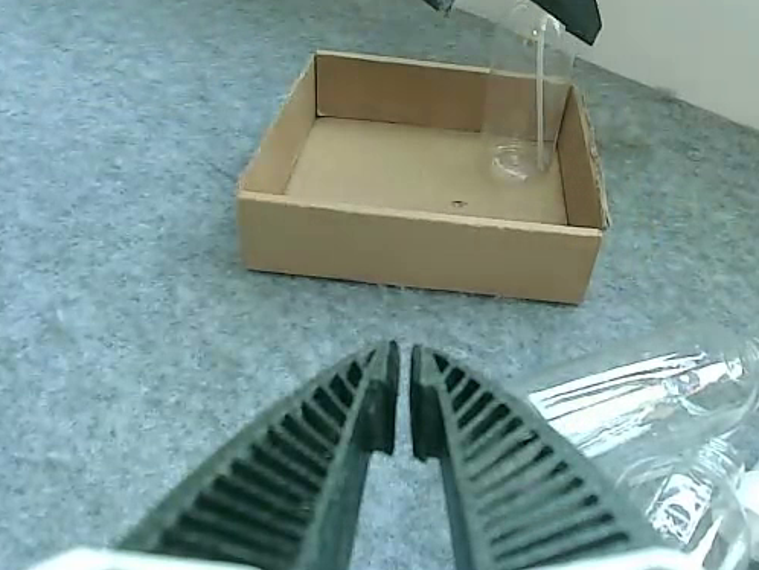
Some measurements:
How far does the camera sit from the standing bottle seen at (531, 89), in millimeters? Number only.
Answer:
355
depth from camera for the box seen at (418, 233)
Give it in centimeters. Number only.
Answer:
28.3
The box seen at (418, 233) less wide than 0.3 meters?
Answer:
Yep
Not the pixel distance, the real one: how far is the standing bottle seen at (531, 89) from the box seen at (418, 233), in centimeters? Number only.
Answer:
11.7
